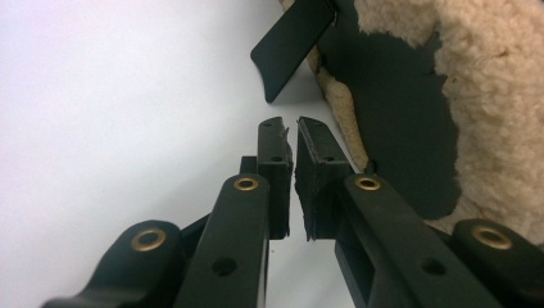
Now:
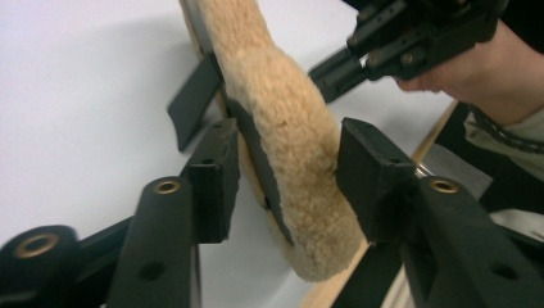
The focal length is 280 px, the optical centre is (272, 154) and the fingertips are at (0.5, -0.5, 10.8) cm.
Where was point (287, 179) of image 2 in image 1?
[505, 132]
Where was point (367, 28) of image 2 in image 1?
out of view
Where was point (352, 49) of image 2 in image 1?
out of view
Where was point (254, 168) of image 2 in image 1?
[358, 126]
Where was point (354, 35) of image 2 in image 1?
out of view
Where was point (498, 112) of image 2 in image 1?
out of view
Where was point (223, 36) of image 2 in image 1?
out of view
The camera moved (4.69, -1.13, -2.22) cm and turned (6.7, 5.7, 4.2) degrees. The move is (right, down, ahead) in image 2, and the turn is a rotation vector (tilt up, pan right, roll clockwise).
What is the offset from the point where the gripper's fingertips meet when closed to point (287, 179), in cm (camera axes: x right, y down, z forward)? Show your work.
Same point in image 1: (505, 132)
Lens distortion: small
Corrected for the turn = (505, 132) rotated by (-6.7, -5.7, -4.2) degrees = (459, 150)
Parallax in x = 459 − 287 = 172 px
Pixels from centre = 459 − 272 = 187 px
Depth = (focal length × move right − pixels from centre × move ahead) / parallax = (280 × 4.69 − 187 × (-2.22)) / 172 = (1313.2 − (-415.14)) / 172 = 1728.34 / 172 = 10.0 cm
Right of the camera = (x − centre x) × depth / focal length = (287 − 272) × 10.0 / 280 = 0.5 cm
Down from the camera = (y − centre y) × depth / focal length = (179 − 154) × 10.0 / 280 = 0.9 cm
From the fingertips = (right, down, depth) − fingertips = (0.5, 0.9, 10.0) − (0.5, -0.5, 10.8) = (0.0, 1.4, -0.8) cm
Between the fingers? maybe
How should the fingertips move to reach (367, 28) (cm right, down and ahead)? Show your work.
Same point in image 1: out of view, so can't triangulate
Depth by eye ≈ 21.4 cm
Right of the camera ≈ 7.4 cm
Down from the camera ≈ -9.7 cm
From the fingertips = (right, down, depth) − fingertips = (7.4, -9.7, 21.4) − (0.5, -0.5, 10.8) = (6.9, -9.2, 10.6) cm
Between the fingers? no
